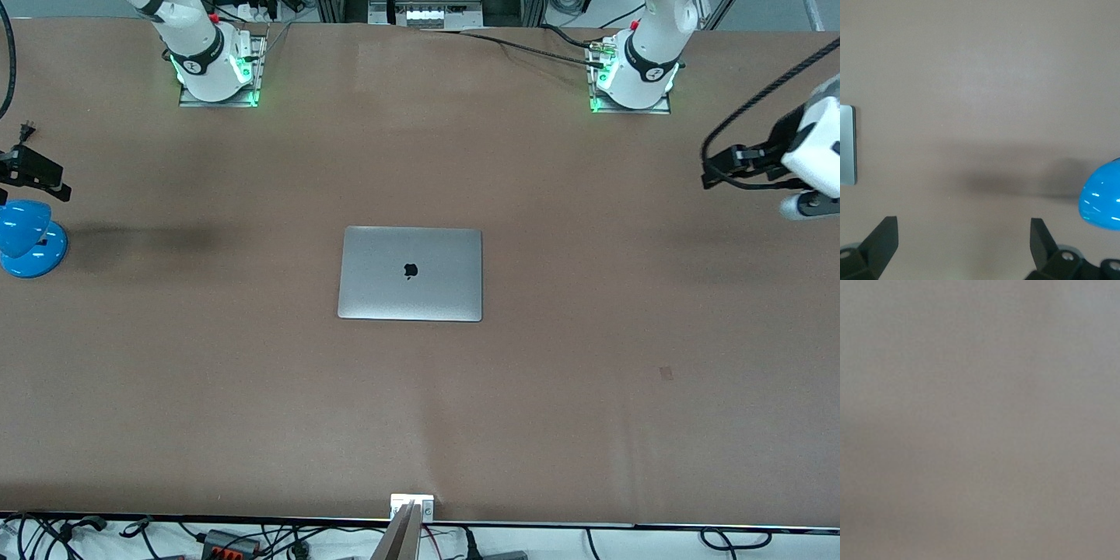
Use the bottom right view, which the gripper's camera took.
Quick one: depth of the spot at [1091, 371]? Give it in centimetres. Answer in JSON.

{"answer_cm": 54.8}

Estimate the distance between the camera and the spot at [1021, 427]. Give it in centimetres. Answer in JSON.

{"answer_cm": 55.9}

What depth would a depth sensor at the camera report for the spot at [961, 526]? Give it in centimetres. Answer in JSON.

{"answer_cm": 57.6}

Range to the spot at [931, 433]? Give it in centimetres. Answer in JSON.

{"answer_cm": 56.3}

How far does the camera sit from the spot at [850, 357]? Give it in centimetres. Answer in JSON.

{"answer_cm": 55.6}

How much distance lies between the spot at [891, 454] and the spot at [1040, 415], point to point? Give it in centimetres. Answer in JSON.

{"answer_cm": 15.7}

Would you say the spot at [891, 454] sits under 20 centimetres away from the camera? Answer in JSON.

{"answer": false}

